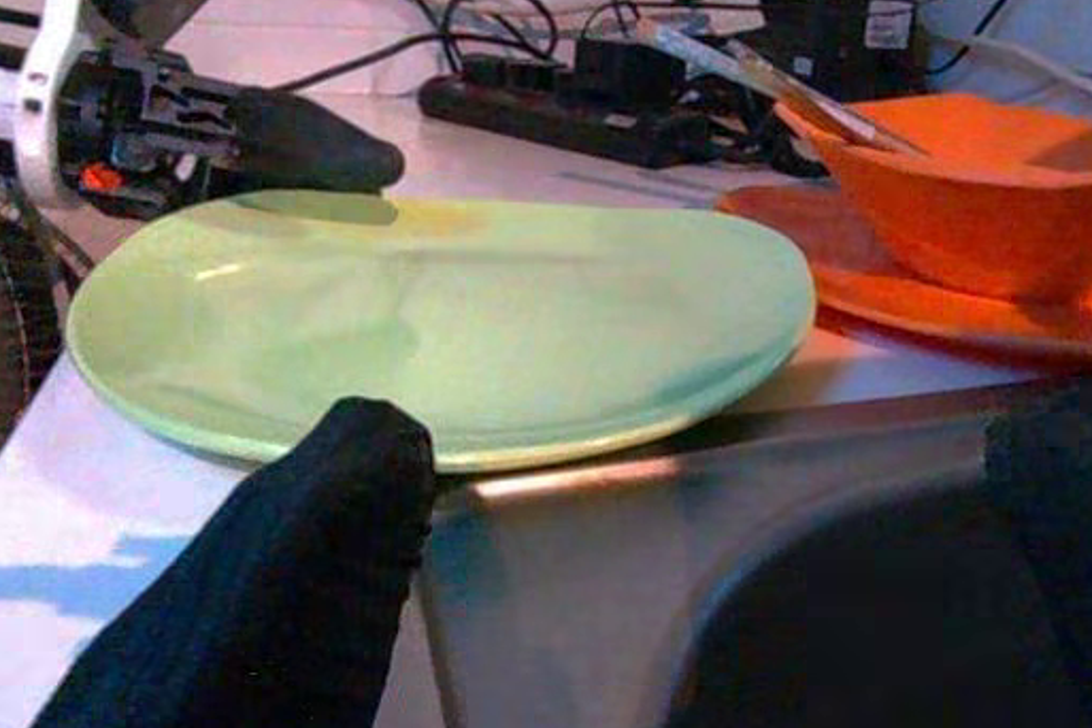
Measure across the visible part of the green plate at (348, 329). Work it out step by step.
True size ≈ 19.9 cm
Edges: (69, 317), (792, 350)
Apparent size = sqrt((792 - 69)^2 + (350 - 317)^2) = 724 px
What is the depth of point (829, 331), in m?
0.306
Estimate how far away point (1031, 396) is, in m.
0.268
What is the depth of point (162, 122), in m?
0.302
